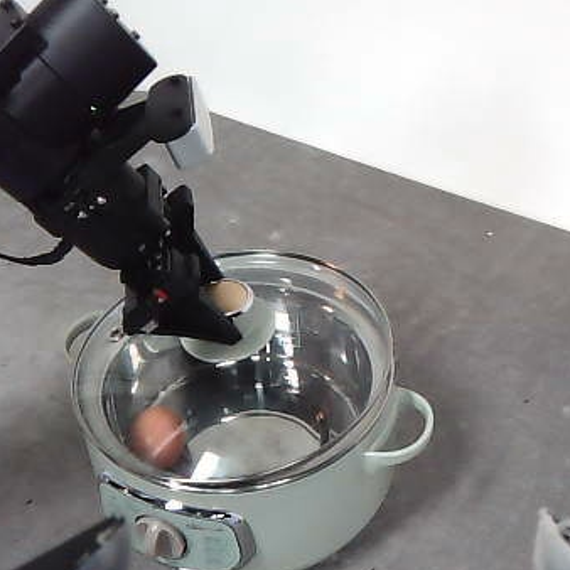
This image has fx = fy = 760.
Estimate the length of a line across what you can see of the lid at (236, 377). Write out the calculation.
Real span ≈ 23.7 cm
Opposite edges: (91, 442), (384, 311)
Span in the image = √((384 - 91)² + (442 - 311)²) = 321 px
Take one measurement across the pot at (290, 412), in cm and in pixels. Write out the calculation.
Real span ≈ 23.0 cm
Opposite edges: (99, 485), (392, 355)
Span in the image = √((392 - 99)² + (485 - 355)²) = 321 px
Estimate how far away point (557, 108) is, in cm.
83.8
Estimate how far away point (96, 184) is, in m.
0.417
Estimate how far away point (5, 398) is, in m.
0.725
